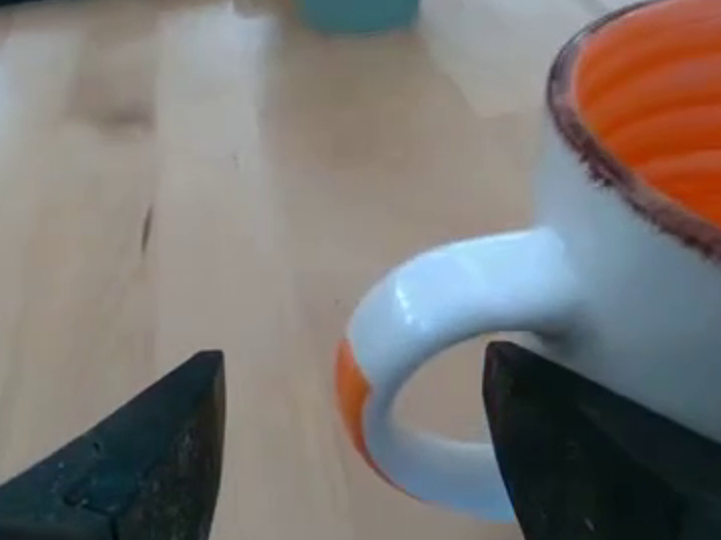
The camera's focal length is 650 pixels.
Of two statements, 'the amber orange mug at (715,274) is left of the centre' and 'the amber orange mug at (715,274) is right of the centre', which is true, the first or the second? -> The second
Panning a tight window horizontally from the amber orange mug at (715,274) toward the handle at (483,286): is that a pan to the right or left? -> Left
